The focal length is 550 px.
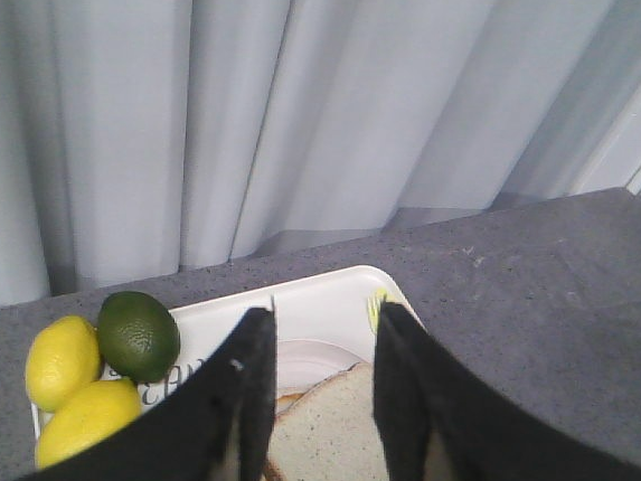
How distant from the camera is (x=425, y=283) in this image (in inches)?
26.12

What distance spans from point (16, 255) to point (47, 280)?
0.217 feet

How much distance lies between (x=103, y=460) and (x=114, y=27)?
36.3 centimetres

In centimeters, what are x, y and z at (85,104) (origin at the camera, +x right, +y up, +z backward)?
(-18.0, 10.4, -41.9)

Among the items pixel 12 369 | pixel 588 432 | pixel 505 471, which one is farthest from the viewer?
pixel 588 432

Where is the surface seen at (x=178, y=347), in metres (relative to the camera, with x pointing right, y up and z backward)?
(-0.126, -0.094, -0.495)

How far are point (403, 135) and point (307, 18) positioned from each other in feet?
0.722

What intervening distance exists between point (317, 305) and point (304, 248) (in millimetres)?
137

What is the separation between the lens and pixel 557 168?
79.6cm

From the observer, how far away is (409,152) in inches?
24.65

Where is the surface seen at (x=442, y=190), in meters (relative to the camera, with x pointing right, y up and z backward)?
(0.172, 0.070, -0.772)

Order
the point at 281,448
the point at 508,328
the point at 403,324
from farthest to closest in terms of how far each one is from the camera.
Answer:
the point at 508,328 → the point at 281,448 → the point at 403,324

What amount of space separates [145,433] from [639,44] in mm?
761

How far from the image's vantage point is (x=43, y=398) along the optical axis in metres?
0.423

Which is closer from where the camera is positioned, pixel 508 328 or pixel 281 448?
pixel 281 448

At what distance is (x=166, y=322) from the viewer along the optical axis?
1.598ft

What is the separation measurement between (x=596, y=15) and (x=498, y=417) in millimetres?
635

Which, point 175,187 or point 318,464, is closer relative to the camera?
point 318,464

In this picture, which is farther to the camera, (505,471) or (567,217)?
(567,217)

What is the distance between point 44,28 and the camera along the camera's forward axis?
0.392m

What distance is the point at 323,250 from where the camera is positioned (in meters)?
0.669

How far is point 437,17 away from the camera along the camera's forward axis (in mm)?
511

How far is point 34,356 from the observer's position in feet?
1.443
